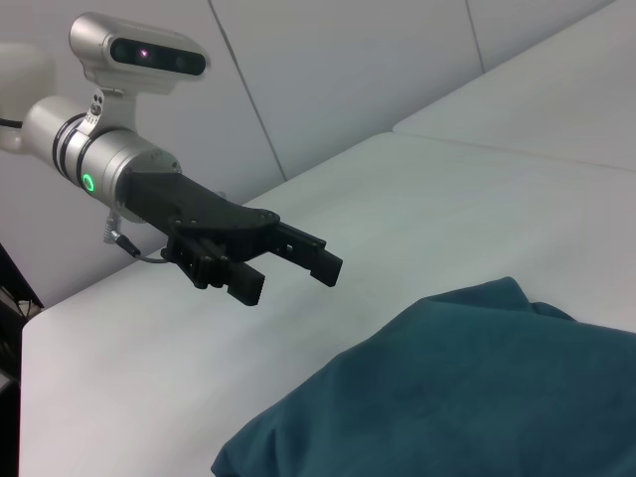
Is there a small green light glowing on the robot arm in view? Yes, there is.
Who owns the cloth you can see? I can't tell from the photo.
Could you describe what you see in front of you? A robot arm with a black two-fingered gripper and a camera mounted on its wrist reaches in from the left over a white surface. A piece of dark teal fabric lies in the lower right, and pale panels stand behind the surface.
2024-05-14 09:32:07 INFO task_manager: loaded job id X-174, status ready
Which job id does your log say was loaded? The log says job id X-174 was loaded.
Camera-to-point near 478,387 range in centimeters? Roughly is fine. 39 centimetres
